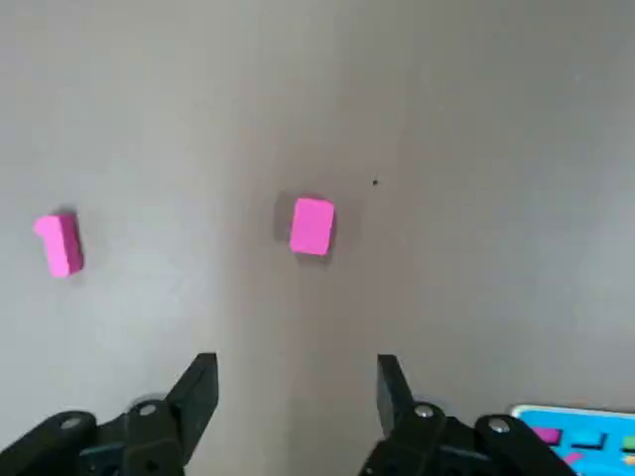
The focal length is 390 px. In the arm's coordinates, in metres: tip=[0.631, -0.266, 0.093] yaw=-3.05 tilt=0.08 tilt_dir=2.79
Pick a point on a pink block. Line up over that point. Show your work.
Pink block: pixel (314, 215)
Spot straight below the gripper: (298, 298)
Error right in the image ≈ 0.010 m
Error up in the image ≈ 0.054 m
Image right, in the arm's axes = (cos(yaw), sin(yaw)) = (cos(-3.05), sin(-3.05)) = (-0.996, -0.091)
Image up, in the arm's axes = (-sin(yaw), cos(yaw)) = (0.091, -0.996)
Move = error right × image right + error up × image up = 0.010 × (-0.996, -0.091) + 0.054 × (0.091, -0.996) = (-0.005, -0.055) m
New position = tip + move = (0.631, -0.266) + (-0.005, -0.055) = (0.626, -0.321) m
Distance to move = √((-0.005)² + (-0.055)²) = 0.055 m
Lined up to begin with (within 0.02 m)? 0.055 ≥ 0.02, so no
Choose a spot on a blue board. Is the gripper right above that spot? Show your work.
Blue board: pixel (593, 440)
Spot straight below the gripper: (298, 298)
Error right in the image ≈ 0.210 m
Error up in the image ≈ -0.109 m
Image right, in the arm's axes = (cos(yaw), sin(yaw)) = (cos(-3.05), sin(-3.05)) = (-0.996, -0.091)
Image up, in the arm's axes = (-sin(yaw), cos(yaw)) = (0.091, -0.996)
Move = error right × image right + error up × image up = 0.210 × (-0.996, -0.091) + (-0.109) × (0.091, -0.996) = (-0.219, 0.089) m
New position = tip + move = (0.631, -0.266) + (-0.219, 0.089) = (0.412, -0.177) m
Distance to move = √((-0.219)² + 0.089²) = 0.236 m
Lined up (within 0.02 m)? 0.236 ≥ 0.02, so no
